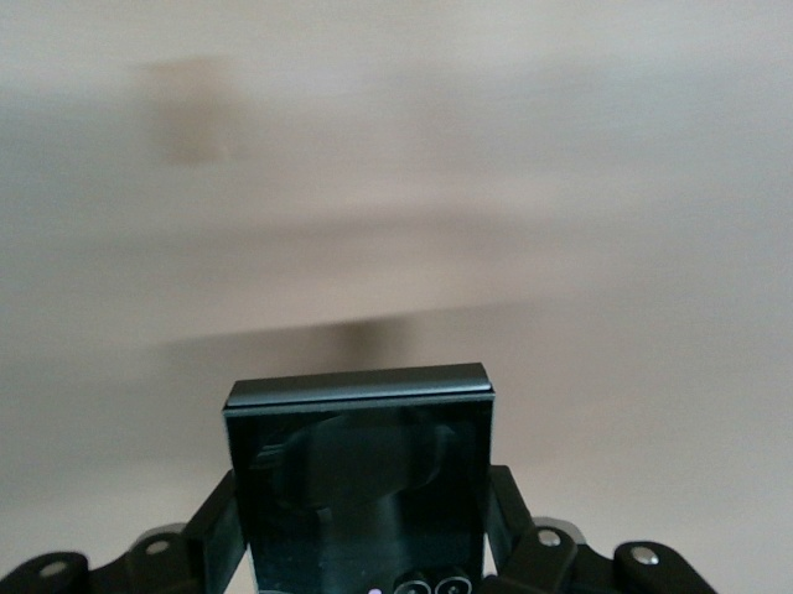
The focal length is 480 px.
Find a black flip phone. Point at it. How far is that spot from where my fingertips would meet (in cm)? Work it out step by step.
Where the fingertips would meet: pixel (370, 483), depth ≈ 16.4 cm
Black flip phone: pixel (362, 467), depth ≈ 13.2 cm
Ahead = object depth - fingertip depth = 13.2 - 16.4 = -3.2 cm
Right of the fingertips ≈ 0.0 cm
Down from the fingertips ≈ -1.7 cm
Total distance = √(ahead² + right² + down²) = √((-3.2)² + 0.0² + (-1.7)²) = 3.6 cm
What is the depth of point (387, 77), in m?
0.15
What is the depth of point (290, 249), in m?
0.17
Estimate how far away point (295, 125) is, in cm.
15.4
